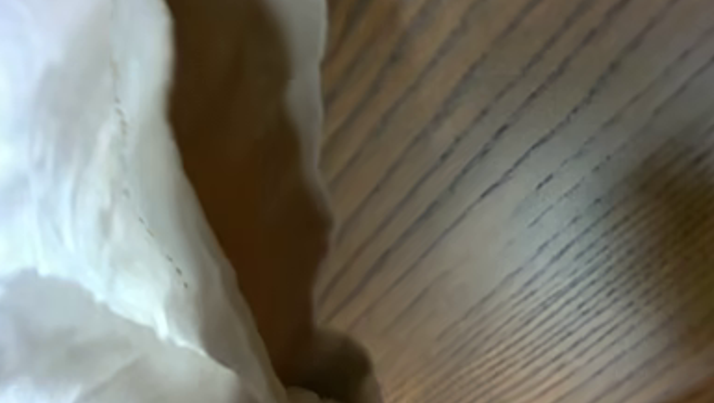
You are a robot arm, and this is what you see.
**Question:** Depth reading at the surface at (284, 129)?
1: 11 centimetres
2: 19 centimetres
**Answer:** 2

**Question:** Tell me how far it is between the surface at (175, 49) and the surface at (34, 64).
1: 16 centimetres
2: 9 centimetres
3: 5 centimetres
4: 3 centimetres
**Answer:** 3

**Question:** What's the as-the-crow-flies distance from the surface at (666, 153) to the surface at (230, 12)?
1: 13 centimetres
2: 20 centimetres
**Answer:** 1

